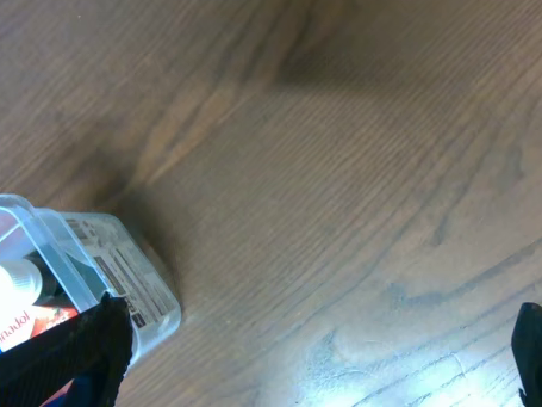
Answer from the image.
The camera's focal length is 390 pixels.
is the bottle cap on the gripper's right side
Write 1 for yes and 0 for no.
0
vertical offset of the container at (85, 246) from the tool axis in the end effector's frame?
Down: 2.4 inches.
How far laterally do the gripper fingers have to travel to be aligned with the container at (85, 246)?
Left: 5.9 inches.
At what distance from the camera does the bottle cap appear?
7.8 inches.
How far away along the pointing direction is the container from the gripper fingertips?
5.3 inches.
